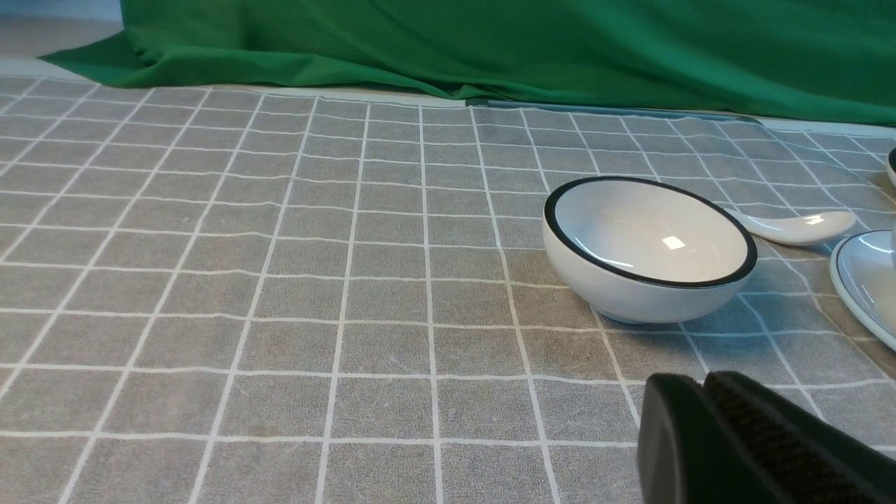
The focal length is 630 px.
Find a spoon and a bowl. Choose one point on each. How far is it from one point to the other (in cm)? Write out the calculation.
Spoon: at (798, 232), depth ≈ 43.2 cm
Bowl: at (652, 253), depth ≈ 37.0 cm
Offset across the image ≈ 12.0 cm
Depth offset = 43.2 − 37.0 = 6.2 cm
Total distance = √(offset across the image² + depth offset²) = √(12.0² + 6.2²) = 13.5 cm
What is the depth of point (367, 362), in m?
0.313
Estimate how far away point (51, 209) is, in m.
0.395
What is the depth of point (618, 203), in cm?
37.8
